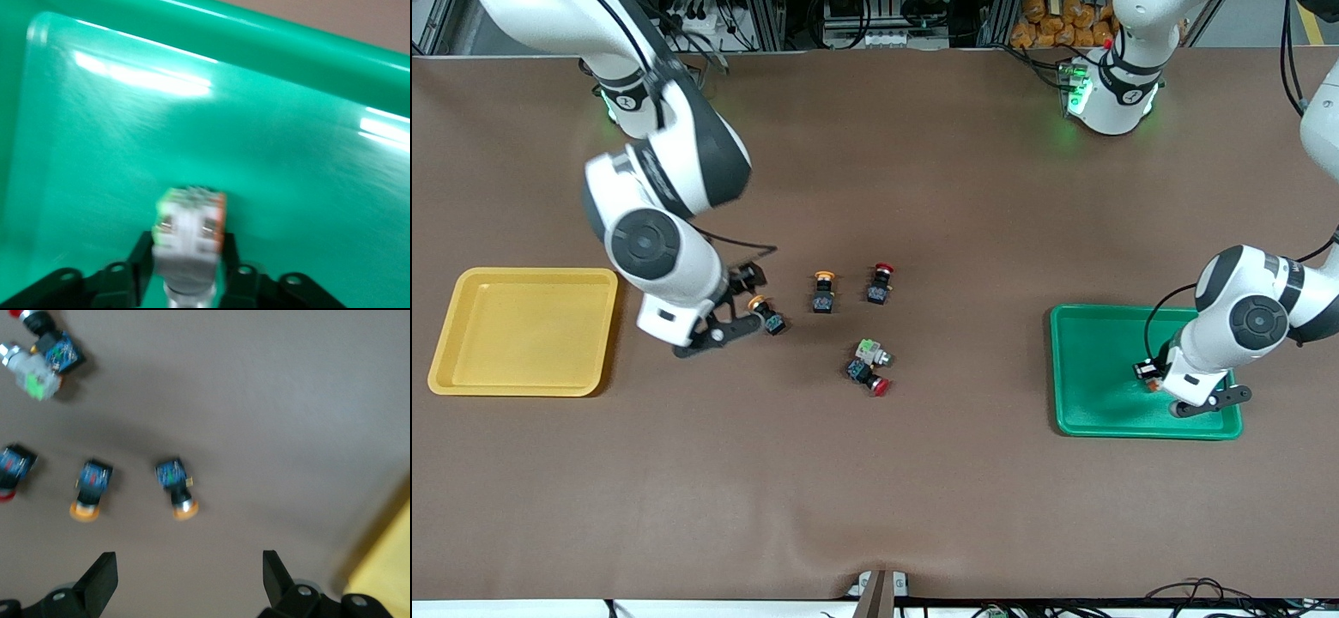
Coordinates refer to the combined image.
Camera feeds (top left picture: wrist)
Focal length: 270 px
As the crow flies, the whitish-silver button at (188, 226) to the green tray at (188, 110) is 6.1 cm.
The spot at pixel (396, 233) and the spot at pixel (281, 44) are 11.9 cm apart.
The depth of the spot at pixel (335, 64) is 11.9 cm.
